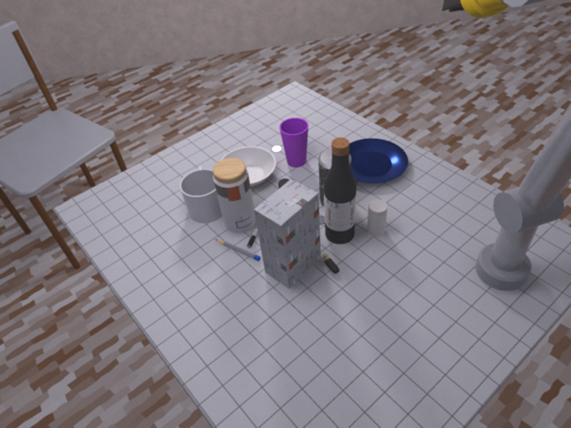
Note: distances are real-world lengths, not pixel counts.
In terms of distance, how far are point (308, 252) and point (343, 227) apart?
0.090 m

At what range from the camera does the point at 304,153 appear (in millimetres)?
1090

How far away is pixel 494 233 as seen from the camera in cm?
92.9

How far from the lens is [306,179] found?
1083mm

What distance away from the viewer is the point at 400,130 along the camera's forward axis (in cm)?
253.5

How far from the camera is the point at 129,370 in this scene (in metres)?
1.686

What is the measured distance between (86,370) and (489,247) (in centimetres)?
146.6

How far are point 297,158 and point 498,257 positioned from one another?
0.484 metres

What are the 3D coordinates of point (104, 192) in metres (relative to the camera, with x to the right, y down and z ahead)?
(-0.426, -0.050, 1.105)

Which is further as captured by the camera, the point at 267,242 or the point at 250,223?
the point at 250,223

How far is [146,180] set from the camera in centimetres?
112.4

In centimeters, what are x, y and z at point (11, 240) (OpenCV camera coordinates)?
(-127.7, 12.5, 218.6)

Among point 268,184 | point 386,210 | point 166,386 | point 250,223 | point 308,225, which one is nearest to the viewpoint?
point 308,225

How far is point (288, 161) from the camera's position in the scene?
1.110 metres

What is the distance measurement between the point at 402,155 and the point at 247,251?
43.7 centimetres

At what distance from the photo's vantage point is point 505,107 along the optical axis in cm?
260.8

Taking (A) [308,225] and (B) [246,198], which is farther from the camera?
(B) [246,198]
